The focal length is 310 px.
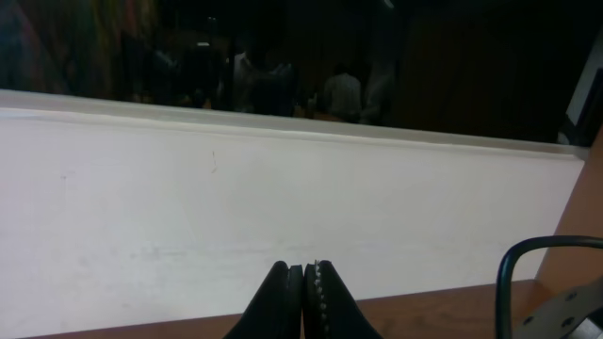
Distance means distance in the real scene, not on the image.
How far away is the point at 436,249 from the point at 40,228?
0.738 metres

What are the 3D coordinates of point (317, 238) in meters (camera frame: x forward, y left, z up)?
(0.586, -0.026, -0.131)

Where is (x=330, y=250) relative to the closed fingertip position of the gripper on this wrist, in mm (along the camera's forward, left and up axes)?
(511, -54, -124)

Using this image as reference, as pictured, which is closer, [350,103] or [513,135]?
[350,103]

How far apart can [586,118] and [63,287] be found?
1194mm

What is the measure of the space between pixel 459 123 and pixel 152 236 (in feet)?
2.312

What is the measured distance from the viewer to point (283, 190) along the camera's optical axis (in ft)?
1.733

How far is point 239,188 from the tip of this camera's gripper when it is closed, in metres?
0.421

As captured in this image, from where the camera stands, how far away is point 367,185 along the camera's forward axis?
578 millimetres

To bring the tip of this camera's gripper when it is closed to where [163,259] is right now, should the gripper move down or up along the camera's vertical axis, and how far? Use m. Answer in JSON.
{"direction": "down", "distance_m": 0.115}

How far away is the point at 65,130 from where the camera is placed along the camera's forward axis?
402mm

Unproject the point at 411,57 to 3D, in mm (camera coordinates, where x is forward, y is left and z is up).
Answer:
(648, -229, 239)

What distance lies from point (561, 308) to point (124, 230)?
20.36 inches

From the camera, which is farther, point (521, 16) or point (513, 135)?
point (513, 135)

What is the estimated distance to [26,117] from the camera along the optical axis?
15.16 inches

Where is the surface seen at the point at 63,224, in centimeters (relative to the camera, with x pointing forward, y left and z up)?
(44.1, 35.0, -7.9)

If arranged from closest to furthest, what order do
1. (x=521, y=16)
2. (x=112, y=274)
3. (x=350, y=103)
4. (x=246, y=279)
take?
(x=112, y=274) < (x=246, y=279) < (x=350, y=103) < (x=521, y=16)

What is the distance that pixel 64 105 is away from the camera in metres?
0.407

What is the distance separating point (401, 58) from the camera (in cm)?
64.4

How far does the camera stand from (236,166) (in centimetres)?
48.9

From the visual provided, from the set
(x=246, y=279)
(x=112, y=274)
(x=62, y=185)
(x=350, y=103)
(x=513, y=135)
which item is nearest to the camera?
(x=62, y=185)

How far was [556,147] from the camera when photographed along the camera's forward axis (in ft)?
2.498

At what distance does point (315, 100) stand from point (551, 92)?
25.65 inches

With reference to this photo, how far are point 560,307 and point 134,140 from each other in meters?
0.476

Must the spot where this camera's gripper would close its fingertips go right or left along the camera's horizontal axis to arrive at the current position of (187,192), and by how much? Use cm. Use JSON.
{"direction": "left", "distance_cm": 18.0}

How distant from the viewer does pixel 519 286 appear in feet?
2.701
